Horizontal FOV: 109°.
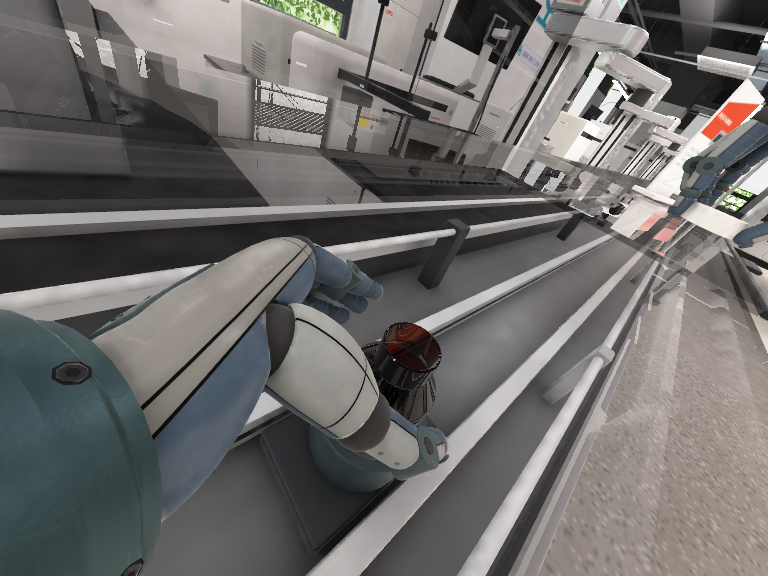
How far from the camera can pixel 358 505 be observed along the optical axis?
20.4 cm

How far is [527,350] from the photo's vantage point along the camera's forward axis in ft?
1.447

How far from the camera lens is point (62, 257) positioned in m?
0.248

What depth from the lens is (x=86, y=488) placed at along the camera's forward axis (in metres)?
0.035

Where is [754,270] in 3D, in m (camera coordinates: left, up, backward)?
(-0.500, 0.024, -0.374)

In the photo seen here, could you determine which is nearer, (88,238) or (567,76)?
(88,238)

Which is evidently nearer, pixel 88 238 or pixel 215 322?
pixel 215 322

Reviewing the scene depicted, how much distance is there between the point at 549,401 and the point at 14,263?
1.867 ft

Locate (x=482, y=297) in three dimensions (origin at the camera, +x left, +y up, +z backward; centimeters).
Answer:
(-16.2, -1.6, -45.7)

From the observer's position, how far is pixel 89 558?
1.36 inches

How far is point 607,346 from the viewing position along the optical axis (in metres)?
0.337

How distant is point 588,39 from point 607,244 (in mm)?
745

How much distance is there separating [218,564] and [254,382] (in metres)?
0.204

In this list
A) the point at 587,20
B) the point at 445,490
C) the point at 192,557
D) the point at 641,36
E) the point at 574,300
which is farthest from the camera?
the point at 587,20

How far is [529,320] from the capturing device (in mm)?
510

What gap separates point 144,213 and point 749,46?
39.308ft

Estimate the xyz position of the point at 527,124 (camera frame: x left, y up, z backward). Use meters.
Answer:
(-0.671, 0.764, -1.296)

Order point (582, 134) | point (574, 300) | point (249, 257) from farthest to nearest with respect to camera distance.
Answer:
point (582, 134)
point (574, 300)
point (249, 257)

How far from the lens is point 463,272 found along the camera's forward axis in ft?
1.868

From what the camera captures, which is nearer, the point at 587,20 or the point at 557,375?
the point at 557,375

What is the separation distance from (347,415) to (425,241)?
42.5cm

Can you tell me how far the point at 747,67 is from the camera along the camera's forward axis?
4.695 meters
